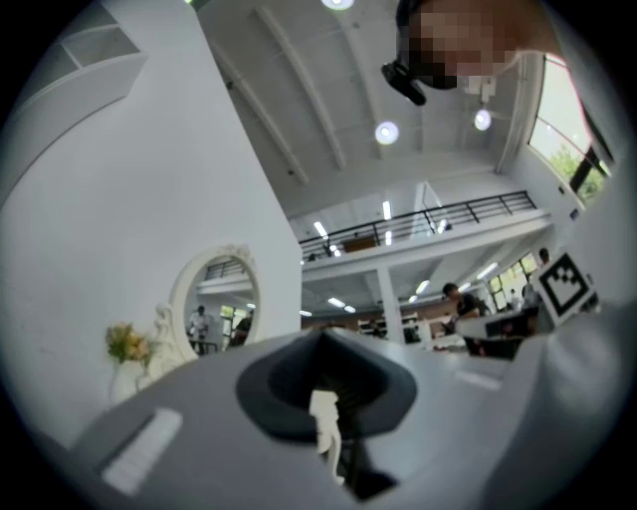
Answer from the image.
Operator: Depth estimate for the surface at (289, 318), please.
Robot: 45.0 in
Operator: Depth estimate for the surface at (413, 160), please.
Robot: 149.2 in
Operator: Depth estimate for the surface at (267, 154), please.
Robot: 147.7 in
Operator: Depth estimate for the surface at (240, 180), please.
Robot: 34.9 in
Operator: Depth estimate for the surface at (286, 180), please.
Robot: 176.5 in
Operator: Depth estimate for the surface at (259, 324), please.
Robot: 31.3 in
